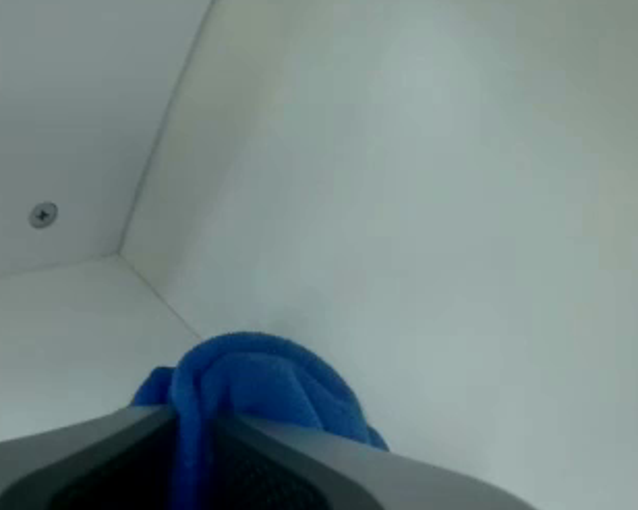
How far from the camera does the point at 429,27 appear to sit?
0.106 meters

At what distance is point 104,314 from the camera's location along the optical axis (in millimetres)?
133

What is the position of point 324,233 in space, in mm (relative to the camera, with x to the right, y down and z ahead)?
(2, -9, 131)

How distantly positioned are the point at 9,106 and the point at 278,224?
0.401 feet

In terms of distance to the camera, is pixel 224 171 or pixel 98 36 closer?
pixel 98 36

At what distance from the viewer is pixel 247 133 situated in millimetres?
135

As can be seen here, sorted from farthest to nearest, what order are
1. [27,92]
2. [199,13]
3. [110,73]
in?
[199,13] → [110,73] → [27,92]

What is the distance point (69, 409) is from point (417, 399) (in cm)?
14.1

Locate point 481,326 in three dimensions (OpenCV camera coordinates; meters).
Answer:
(0.061, 0.025, 0.117)

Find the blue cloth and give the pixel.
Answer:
(264,382)

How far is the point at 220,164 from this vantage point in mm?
141

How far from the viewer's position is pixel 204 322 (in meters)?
0.158

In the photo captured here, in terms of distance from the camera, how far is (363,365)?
13.3 centimetres

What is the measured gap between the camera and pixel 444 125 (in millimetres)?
112

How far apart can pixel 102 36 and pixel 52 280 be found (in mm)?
126

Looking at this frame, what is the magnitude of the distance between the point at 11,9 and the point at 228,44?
95 millimetres

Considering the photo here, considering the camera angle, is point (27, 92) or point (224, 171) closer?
point (27, 92)

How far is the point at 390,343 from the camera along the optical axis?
129mm
